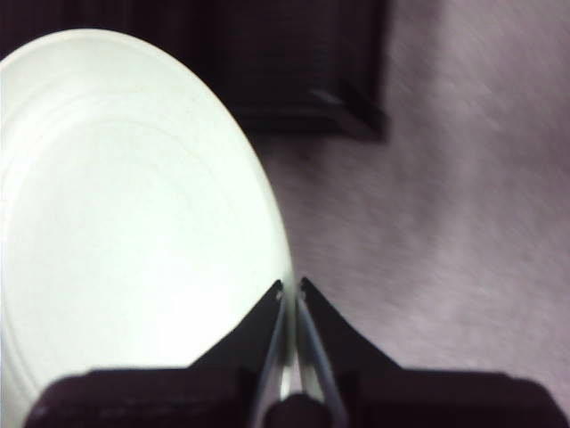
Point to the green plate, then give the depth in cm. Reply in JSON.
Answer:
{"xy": [134, 224], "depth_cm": 16.8}

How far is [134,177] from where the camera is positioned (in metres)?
0.167

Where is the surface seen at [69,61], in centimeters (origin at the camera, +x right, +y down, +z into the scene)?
(-9.0, -6.1, 16.3)

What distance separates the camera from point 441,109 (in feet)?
0.677

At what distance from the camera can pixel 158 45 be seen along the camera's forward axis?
0.233 meters

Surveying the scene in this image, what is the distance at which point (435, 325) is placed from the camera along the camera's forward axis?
208mm

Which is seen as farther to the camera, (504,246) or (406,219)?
(406,219)

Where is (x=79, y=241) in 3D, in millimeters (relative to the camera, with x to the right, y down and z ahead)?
(-94, 13, 178)

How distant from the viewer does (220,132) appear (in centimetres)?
15.3

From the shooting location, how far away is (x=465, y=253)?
0.201 metres

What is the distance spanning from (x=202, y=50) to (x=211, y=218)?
0.147m

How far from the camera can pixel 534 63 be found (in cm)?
18.8

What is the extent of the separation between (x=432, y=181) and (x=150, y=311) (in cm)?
14.9

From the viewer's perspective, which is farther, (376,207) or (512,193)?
(376,207)

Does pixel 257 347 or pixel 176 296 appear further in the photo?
pixel 176 296

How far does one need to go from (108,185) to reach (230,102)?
104mm

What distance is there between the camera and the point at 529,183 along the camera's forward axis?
0.620ft

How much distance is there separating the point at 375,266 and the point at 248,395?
0.164m
